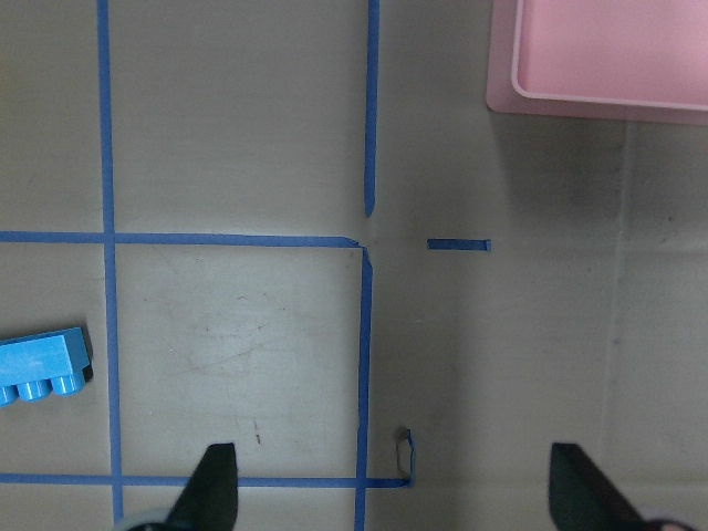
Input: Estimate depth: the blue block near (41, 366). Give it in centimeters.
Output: 45.9 centimeters
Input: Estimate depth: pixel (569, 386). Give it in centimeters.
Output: 50.3 centimeters
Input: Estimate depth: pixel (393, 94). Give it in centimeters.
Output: 46.6 centimeters
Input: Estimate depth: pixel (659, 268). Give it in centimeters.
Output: 49.1 centimeters
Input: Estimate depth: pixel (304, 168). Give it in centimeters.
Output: 47.3 centimeters
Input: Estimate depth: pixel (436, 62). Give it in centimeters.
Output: 46.4 centimeters
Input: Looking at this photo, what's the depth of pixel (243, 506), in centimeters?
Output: 51.0 centimeters
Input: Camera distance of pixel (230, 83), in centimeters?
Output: 46.2 centimeters
